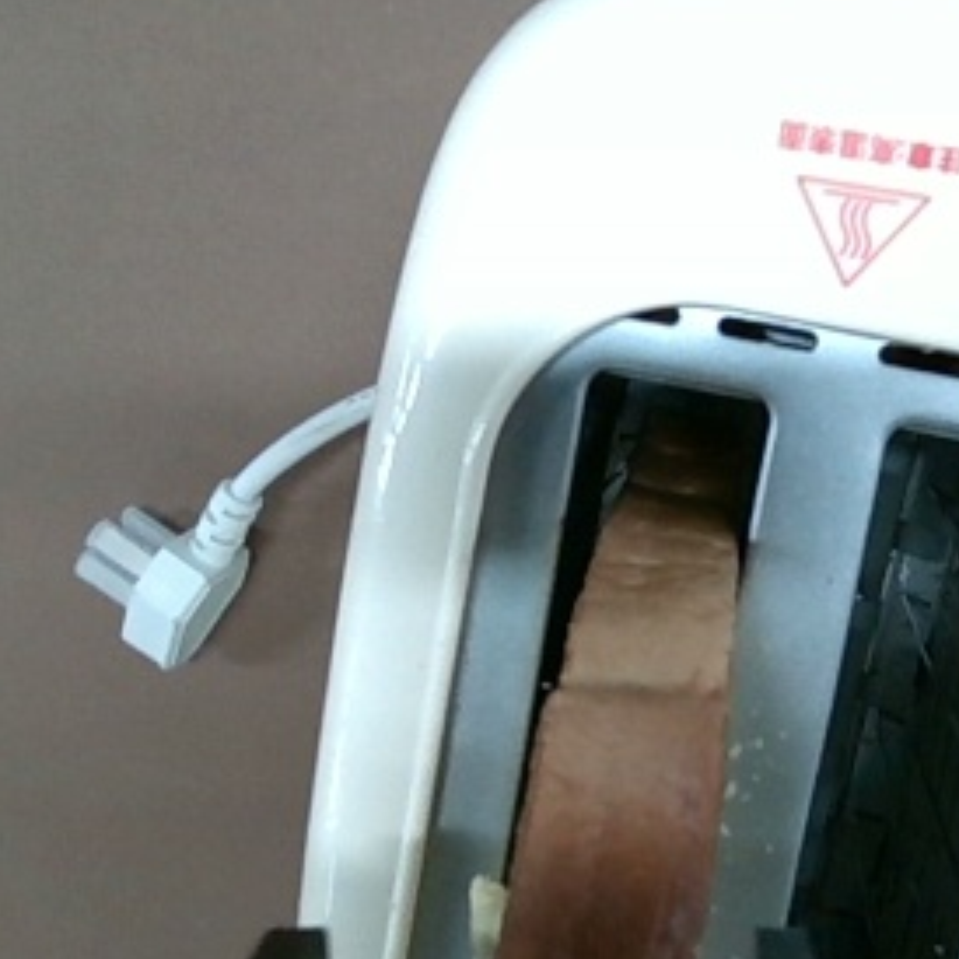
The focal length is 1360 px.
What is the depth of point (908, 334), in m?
0.177
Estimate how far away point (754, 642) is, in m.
0.189
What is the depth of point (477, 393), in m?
0.183
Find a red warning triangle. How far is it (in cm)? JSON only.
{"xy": [859, 215], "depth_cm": 17.4}
